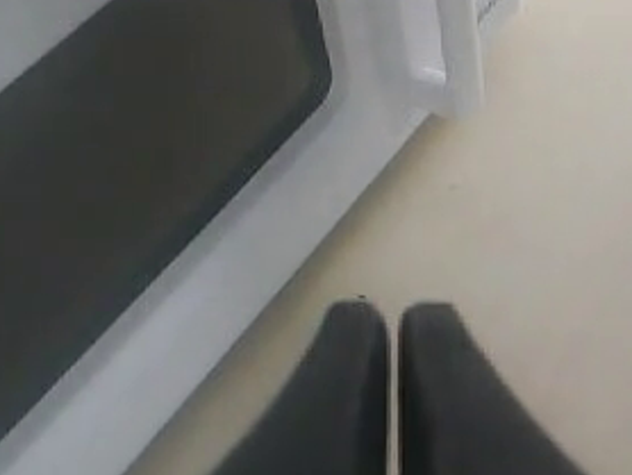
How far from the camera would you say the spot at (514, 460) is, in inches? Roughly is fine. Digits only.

3

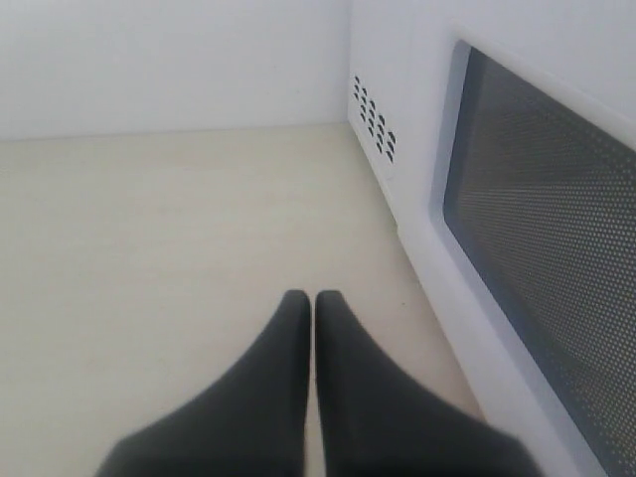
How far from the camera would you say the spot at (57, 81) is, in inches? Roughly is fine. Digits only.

23

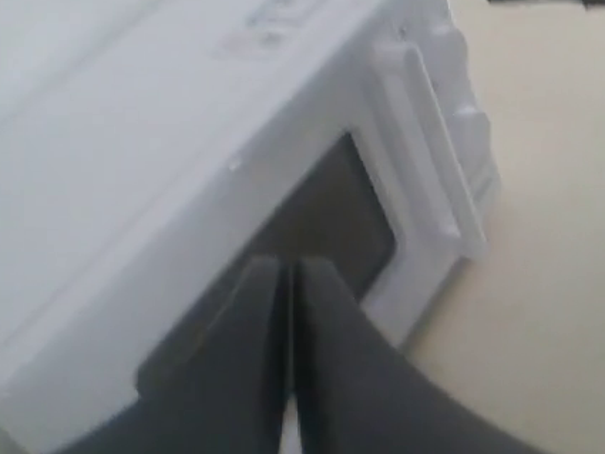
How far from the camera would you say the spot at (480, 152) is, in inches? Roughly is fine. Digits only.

23

